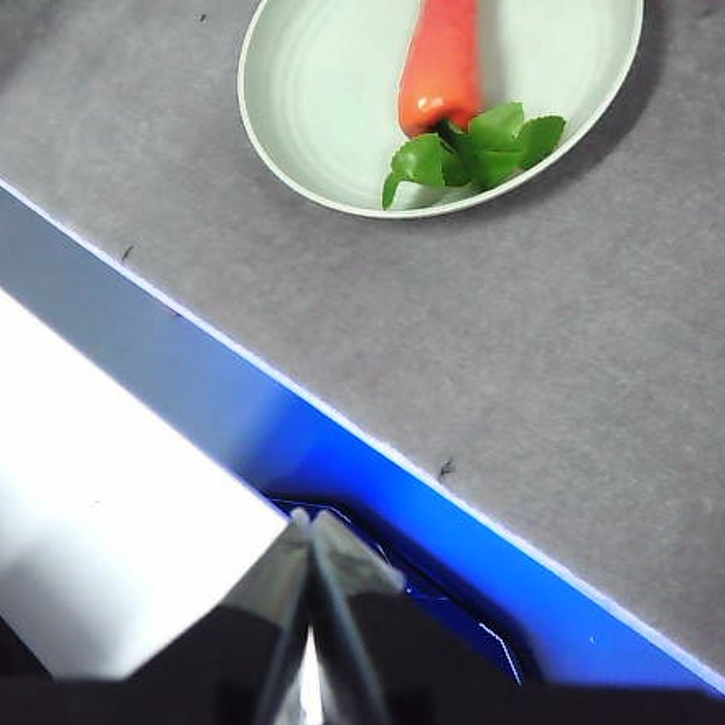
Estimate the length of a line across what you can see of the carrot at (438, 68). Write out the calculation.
Actual size ≈ 3.4 cm
Endpoints: (404, 68), (478, 68)
Size in the image = 478 - 404 = 74 px
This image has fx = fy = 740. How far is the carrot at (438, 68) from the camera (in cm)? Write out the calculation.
Distance = focal length * actual size / size in the image = 740 * 3.4 / 74 = 34.0 cm
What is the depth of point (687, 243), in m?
0.320
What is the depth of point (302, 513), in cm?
53.6
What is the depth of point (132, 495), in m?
0.365
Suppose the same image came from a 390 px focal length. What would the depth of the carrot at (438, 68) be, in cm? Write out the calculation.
Distance = focal length * actual size / size in the image = 390 * 3.4 / 74 = 17.9 cm
